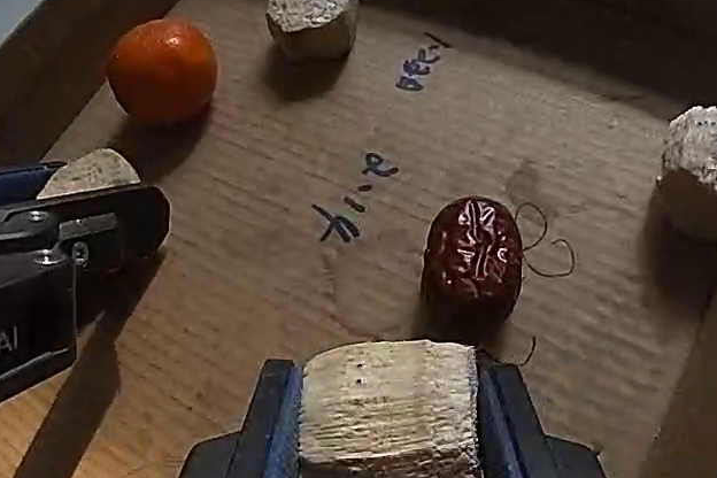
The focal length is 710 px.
So if the shallow cardboard tray at 538,28 were to go to where the red date at 473,240 is, what's that move in the camera's left/right, up/down and forward/back? Report lengths in mm. Count right and up and forward as positive.
-26, -58, -48
Is the red date too wide to fit between gripper fingers that open to 40 mm? (Y/N)
N.
